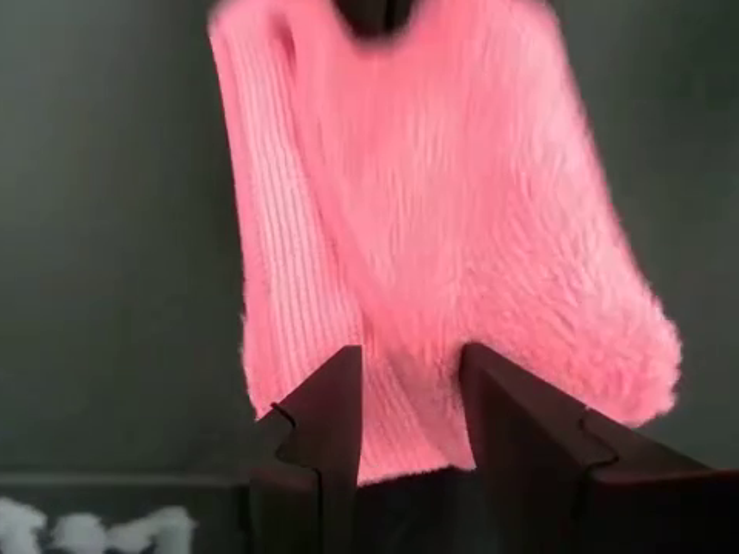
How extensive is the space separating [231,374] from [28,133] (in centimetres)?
10.5

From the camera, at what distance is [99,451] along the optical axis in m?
0.128

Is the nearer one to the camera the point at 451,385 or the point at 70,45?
the point at 451,385

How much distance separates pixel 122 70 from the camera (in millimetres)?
165

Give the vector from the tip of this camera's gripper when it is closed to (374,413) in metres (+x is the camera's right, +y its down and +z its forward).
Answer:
(-0.008, 0.015, 0.016)

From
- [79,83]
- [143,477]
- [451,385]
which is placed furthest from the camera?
[79,83]

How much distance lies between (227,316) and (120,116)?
0.254 ft

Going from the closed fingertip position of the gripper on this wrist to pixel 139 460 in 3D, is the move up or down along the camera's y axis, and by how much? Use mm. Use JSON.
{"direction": "down", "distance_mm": 29}

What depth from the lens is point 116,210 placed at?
14.9 cm

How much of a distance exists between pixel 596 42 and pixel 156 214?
0.155 m

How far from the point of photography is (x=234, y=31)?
0.144 metres

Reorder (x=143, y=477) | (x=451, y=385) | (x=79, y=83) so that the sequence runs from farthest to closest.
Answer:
1. (x=79, y=83)
2. (x=451, y=385)
3. (x=143, y=477)

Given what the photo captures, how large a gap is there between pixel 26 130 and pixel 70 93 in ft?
0.059

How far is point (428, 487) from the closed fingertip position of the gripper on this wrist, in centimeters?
3.9

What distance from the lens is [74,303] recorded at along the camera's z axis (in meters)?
0.141

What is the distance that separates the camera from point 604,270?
134mm

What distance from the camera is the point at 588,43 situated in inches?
6.66

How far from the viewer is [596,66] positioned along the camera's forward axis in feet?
0.546

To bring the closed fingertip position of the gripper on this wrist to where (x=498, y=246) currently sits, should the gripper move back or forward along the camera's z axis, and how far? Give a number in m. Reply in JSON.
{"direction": "forward", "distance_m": 0.027}

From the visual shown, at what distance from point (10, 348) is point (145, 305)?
39 millimetres

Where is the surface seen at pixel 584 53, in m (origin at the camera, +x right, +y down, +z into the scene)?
(0.072, -0.075, 0.168)

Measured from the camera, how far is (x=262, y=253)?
0.132 m

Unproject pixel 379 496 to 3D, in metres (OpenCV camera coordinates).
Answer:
(0.002, 0.055, 0.125)

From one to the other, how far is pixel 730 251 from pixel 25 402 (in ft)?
0.671

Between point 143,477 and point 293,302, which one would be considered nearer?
point 143,477

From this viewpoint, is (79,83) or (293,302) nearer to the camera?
(293,302)

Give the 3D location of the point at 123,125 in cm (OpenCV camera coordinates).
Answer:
(-7.9, -4.9, 15.8)
